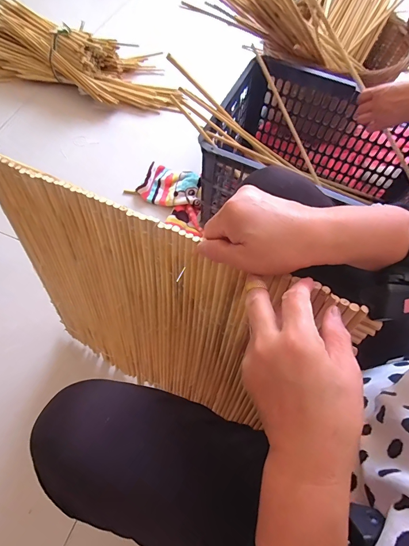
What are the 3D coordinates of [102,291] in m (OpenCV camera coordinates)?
(-0.157, 0.030, 0.486)

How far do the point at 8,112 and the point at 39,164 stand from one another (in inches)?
9.29

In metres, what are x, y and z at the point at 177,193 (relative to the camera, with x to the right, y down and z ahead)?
(-0.075, -0.218, 0.894)

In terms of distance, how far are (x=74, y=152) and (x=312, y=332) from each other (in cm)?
102.0

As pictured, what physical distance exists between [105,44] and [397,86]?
85.9 centimetres

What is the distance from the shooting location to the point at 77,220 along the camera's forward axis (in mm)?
383

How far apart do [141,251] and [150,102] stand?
2.896 feet

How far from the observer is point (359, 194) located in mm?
918

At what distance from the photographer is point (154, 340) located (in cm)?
50.1

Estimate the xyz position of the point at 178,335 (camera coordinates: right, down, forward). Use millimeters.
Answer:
(-37, 91, 454)

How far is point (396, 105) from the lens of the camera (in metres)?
0.614

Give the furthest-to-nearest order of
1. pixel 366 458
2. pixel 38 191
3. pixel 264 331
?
1. pixel 38 191
2. pixel 366 458
3. pixel 264 331

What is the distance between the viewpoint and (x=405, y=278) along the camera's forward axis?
281mm

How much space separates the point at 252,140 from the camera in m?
0.709

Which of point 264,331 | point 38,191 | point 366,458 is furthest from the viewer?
point 38,191

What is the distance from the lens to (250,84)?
0.805 metres

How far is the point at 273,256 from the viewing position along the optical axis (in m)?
0.261

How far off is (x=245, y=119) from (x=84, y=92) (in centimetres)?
55.0

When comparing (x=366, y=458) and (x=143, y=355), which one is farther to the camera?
(x=143, y=355)

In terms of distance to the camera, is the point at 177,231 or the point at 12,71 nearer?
the point at 177,231

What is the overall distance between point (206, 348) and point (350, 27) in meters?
1.089

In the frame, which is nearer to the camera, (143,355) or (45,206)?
(45,206)

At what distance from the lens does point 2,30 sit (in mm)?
1046
